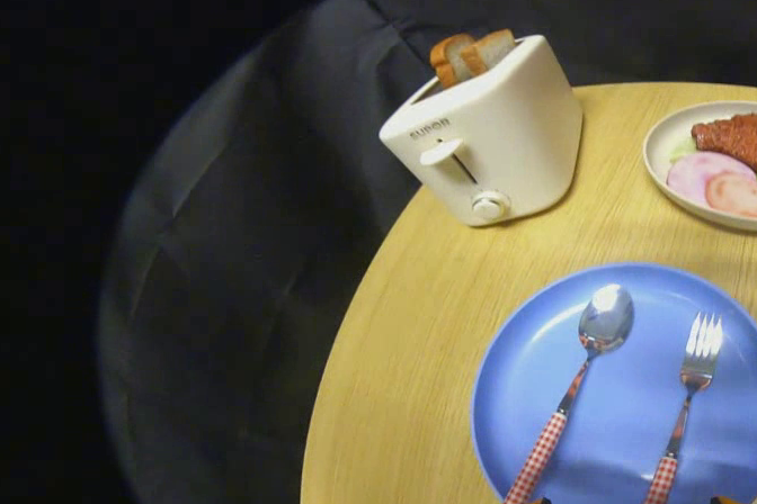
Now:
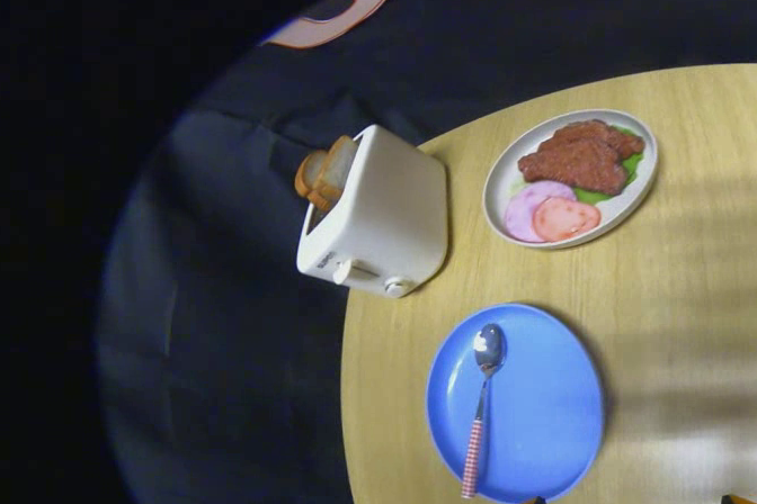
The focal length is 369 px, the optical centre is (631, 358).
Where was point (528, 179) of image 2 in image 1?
[702, 147]
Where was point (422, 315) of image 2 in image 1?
[503, 255]
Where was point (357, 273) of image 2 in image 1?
[451, 167]
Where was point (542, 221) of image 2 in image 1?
[718, 192]
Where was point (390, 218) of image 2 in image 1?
[527, 121]
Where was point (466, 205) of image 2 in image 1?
[600, 156]
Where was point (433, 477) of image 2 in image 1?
[433, 472]
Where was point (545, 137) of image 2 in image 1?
[723, 116]
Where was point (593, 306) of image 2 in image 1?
out of view
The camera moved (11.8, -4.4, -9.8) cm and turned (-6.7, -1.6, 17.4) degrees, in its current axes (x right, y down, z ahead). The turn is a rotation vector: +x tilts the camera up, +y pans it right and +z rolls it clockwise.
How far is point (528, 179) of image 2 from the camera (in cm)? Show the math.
Same point in image 1: (702, 147)
Lens distortion: too large to triangulate
Estimated depth: about 36.2 cm
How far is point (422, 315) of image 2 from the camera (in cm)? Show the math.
Same point in image 1: (503, 255)
Lens distortion: too large to triangulate
Estimated depth: about 40.6 cm
